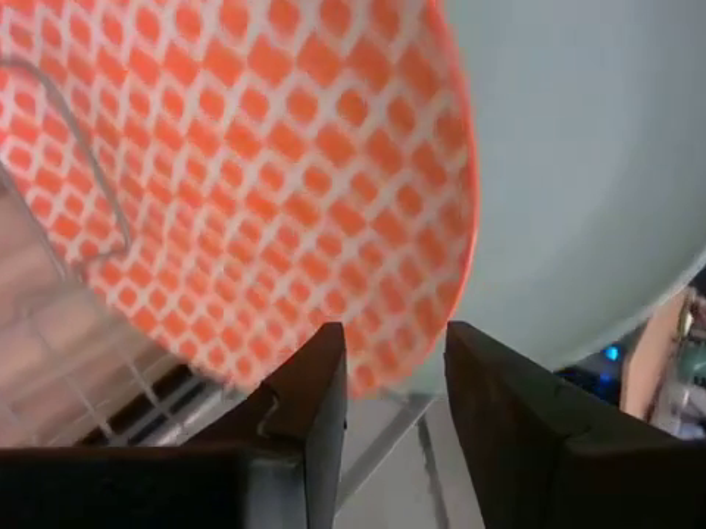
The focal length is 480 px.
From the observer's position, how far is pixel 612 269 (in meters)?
0.18

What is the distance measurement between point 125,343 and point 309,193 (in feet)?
0.61

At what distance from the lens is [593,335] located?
177mm

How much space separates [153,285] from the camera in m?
0.19

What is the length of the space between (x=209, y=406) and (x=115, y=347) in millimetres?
78

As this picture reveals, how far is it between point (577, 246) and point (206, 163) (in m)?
0.14

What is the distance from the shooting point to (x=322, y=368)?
0.08 meters

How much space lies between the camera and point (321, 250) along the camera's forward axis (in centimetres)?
14.4

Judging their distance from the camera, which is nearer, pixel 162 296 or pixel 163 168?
pixel 163 168

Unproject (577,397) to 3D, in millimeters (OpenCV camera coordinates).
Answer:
(33, 20, 70)

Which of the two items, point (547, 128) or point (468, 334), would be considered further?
point (547, 128)

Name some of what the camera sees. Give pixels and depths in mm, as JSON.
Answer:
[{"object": "pale blue plate", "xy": [630, 163], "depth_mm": 166}, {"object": "orange-patterned plate", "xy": [234, 177], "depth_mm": 145}]

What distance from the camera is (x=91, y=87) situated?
0.511 ft

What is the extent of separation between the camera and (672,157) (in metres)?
0.16

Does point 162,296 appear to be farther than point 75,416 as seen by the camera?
No

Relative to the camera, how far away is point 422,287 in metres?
0.13

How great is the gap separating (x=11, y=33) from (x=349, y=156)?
0.12m

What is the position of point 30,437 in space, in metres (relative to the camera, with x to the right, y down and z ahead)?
(-0.162, 0.087, 0.242)
